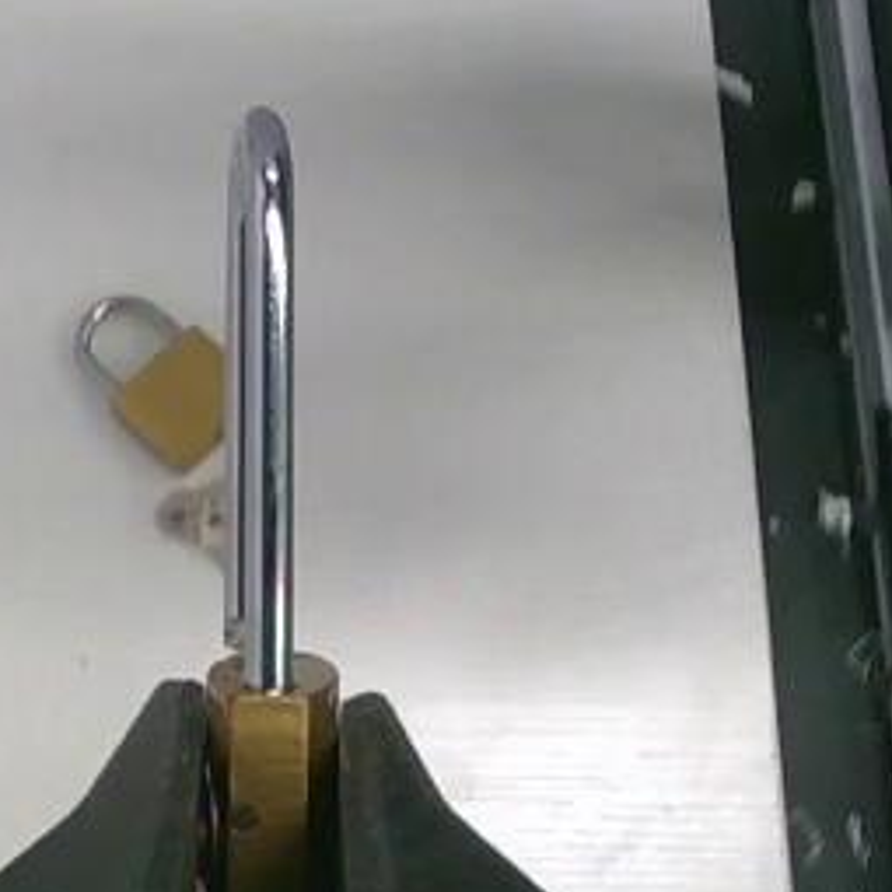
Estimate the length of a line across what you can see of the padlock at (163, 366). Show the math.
Real span: about 3.6 cm
Opposite edges: (117, 413), (202, 329)
Span in pixels = sqrt((202 - 117)^2 + (413 - 329)^2) = 120 px
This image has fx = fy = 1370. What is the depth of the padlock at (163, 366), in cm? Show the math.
Distance = focal length * real span / span in pixels = 1370 * 3.6 / 120 = 41.1 cm
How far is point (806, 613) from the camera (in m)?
0.426
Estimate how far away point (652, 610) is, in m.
0.408
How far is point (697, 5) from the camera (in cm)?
46.2
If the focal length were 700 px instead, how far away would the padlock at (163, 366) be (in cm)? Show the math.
Distance = focal length * real span / span in pixels = 700 * 3.6 / 120 = 21.0 cm
